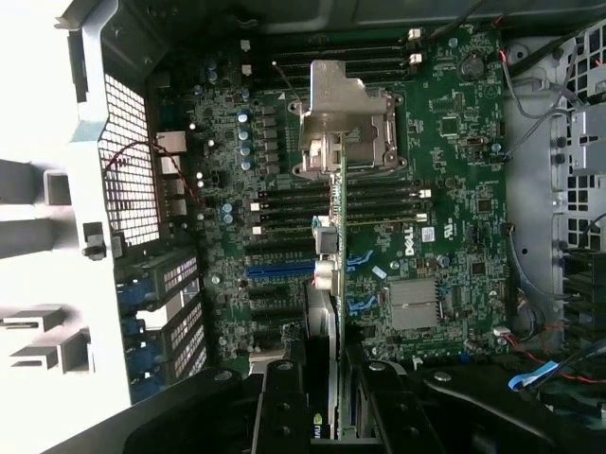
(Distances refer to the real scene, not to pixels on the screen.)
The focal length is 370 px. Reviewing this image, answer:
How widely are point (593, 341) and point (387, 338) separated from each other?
0.517 feet

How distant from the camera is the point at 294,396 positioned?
88 mm

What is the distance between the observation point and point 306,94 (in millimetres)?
328

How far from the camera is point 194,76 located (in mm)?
327

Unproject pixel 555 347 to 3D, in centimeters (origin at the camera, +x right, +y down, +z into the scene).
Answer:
(24.8, 11.3, 36.0)

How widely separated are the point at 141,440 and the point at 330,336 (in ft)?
0.252

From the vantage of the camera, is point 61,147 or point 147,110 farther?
point 61,147

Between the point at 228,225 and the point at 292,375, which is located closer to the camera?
the point at 292,375

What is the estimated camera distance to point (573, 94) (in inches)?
12.95

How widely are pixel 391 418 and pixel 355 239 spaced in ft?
0.870

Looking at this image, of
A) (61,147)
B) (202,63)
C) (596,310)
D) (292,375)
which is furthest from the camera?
(61,147)

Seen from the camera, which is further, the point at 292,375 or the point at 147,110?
the point at 147,110

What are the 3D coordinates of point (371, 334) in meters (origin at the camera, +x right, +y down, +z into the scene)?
(0.065, 0.096, 0.349)

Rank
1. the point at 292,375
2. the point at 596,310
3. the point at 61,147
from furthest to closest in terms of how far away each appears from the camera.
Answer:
the point at 61,147
the point at 596,310
the point at 292,375

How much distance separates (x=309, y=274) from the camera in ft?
1.126

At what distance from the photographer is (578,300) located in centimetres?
29.1

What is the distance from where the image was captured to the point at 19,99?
0.345 meters

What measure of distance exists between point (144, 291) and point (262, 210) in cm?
13.3

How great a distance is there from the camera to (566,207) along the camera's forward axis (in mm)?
351

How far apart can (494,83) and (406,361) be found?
0.268m

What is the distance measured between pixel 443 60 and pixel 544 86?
104mm

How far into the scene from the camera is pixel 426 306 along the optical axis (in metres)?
0.342

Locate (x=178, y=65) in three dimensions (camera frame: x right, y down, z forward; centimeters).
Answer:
(-10.9, -14.6, 32.6)
